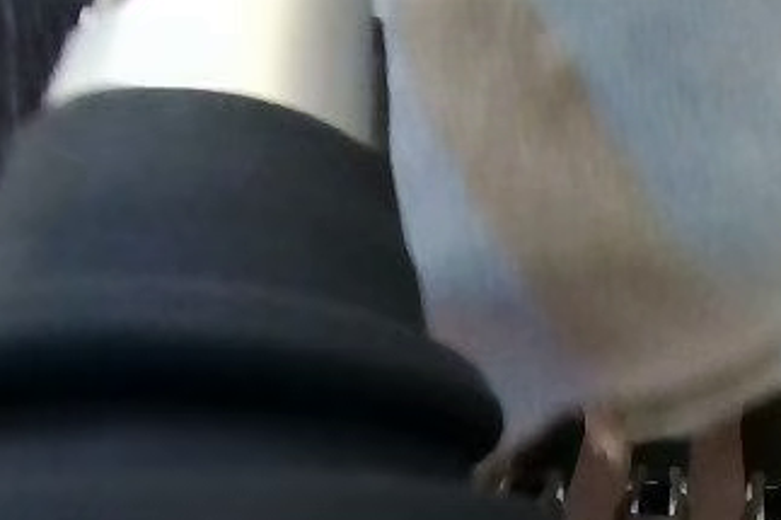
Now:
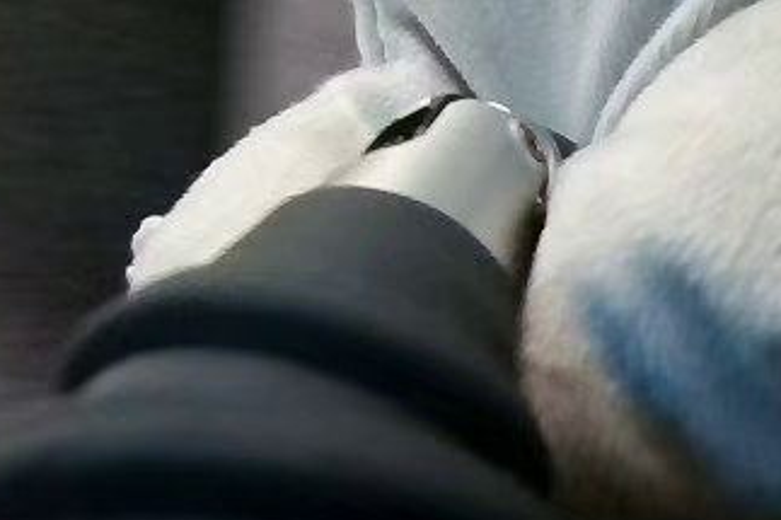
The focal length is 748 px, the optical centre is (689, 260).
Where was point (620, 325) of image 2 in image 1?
moved
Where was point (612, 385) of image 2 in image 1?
moved
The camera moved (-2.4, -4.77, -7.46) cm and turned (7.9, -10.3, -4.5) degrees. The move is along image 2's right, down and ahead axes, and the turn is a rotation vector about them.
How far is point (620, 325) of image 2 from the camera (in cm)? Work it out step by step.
In image 1: it moved, so can't triangulate
Depth by eye ≈ 6.9 cm
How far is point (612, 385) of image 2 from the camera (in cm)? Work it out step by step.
In image 1: it moved, so can't triangulate
Depth by eye ≈ 6.9 cm
